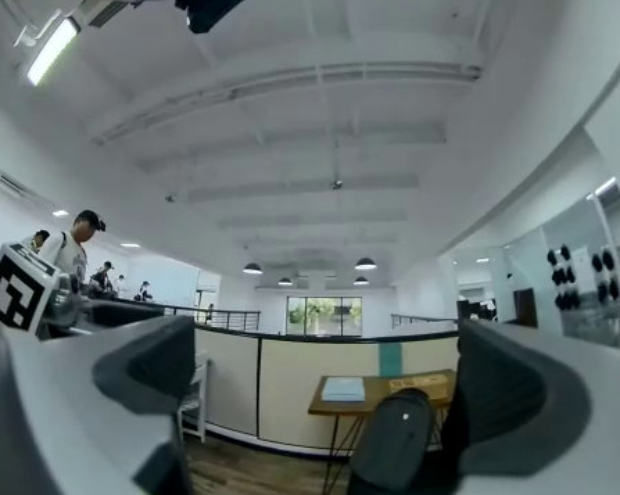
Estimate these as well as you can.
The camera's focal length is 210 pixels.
(1) Let me know the depth of pixel (242, 232). Roughly is fine.
Solution: 650 centimeters
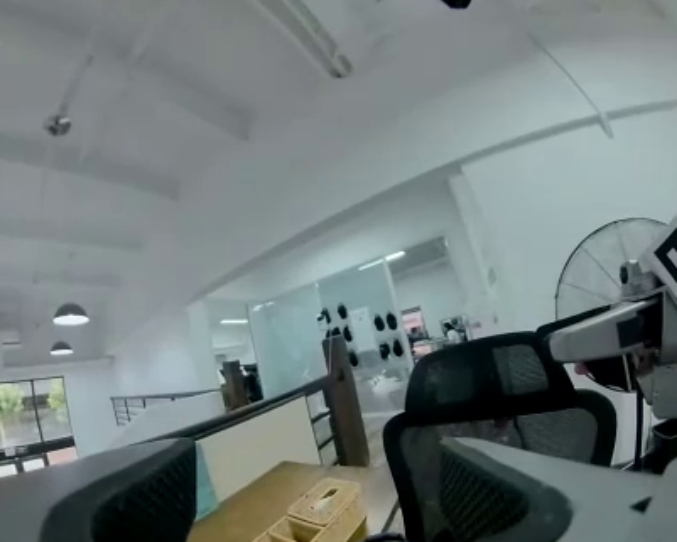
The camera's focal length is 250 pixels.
(2) Let me know the depth of pixel (243, 103). Roughly is fine.
Solution: 235 centimeters
